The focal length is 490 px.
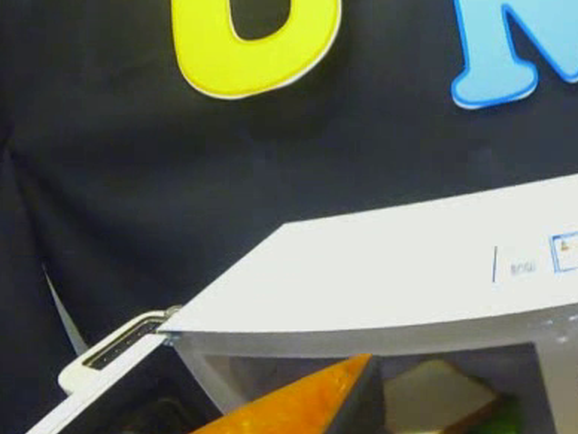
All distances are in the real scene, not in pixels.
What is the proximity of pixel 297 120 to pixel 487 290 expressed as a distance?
42.5cm

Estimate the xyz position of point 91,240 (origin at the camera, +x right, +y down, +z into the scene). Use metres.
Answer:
(-0.358, 0.056, 0.793)

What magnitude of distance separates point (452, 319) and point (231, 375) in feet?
0.68

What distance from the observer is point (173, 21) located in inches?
26.44

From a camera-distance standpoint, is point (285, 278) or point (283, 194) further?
point (283, 194)

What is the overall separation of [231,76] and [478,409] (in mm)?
557

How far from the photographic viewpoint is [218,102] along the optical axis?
0.68m

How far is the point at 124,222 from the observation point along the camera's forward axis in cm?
79.1

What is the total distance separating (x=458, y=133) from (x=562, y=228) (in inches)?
10.03

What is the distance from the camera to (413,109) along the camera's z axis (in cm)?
57.2

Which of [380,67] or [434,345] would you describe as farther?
[380,67]

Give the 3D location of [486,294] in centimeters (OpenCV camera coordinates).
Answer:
(12.1, 5.8, 28.0)

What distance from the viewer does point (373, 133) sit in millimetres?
603

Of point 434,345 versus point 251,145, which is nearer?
point 434,345

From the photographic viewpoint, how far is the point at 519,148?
0.53 metres

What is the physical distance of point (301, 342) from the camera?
316 millimetres

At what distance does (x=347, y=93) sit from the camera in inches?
23.71

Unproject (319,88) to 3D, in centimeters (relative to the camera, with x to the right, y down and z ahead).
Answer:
(3.5, -18.9, 61.7)

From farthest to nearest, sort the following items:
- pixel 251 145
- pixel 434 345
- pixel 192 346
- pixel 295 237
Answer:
pixel 251 145, pixel 295 237, pixel 192 346, pixel 434 345

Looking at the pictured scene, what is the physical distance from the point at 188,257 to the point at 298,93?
35.1 cm

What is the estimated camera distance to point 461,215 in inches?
18.10

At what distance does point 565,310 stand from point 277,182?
1.609ft

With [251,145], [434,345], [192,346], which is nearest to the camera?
[434,345]
